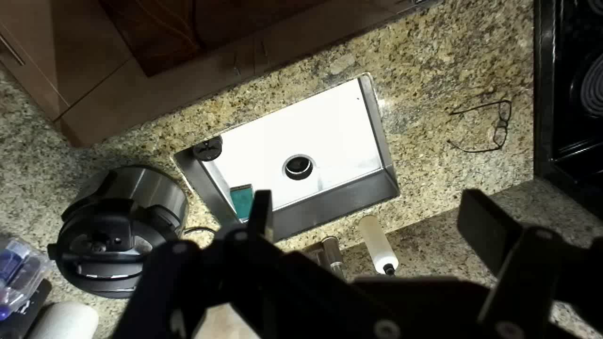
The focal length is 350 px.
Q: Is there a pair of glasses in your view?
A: Yes, there is.
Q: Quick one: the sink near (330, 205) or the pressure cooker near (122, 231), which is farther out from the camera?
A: the sink
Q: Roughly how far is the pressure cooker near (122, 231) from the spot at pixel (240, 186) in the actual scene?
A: 49.3 cm
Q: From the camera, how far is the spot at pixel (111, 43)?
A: 83.8 cm
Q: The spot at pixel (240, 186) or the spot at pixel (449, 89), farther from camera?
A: the spot at pixel (240, 186)
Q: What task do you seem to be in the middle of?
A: Possibly tidying or cleaning the kitchen
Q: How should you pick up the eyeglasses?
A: Grip them gently by the frame, without squeezing or touching the lenses.
